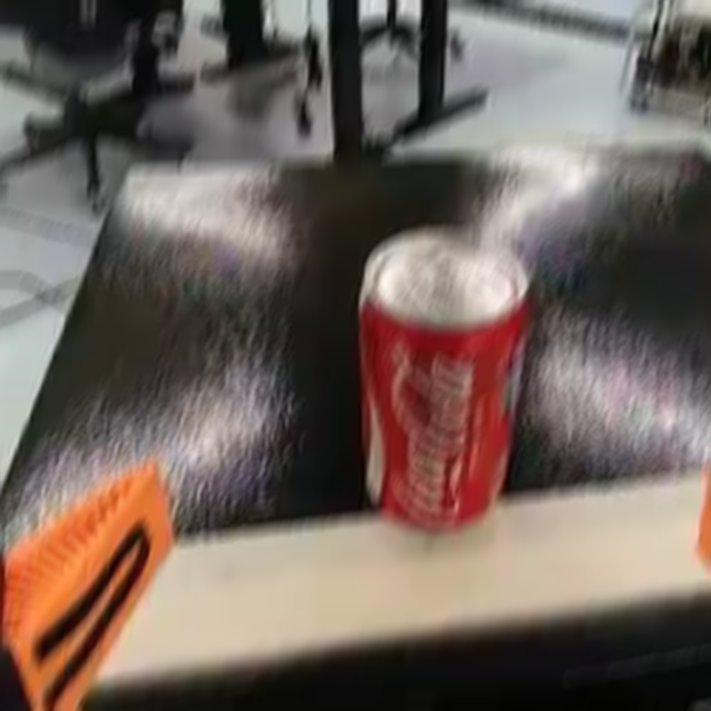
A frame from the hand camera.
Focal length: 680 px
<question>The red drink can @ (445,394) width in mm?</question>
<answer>54 millimeters.</answer>
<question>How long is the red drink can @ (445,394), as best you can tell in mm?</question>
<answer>110 millimeters.</answer>
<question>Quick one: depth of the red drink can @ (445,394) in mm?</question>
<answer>220 millimeters.</answer>
